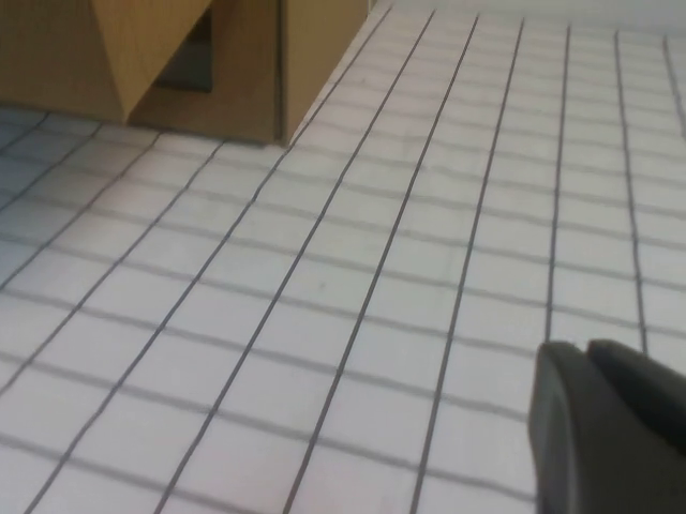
depth diff point <199, 97> - point <224, 485> ... 19.8 cm.
point <561, 155> depth ... 47.9 cm.
point <194, 349> depth from viewpoint ... 31.9 cm.
point <340, 493> camera depth ... 26.1 cm.
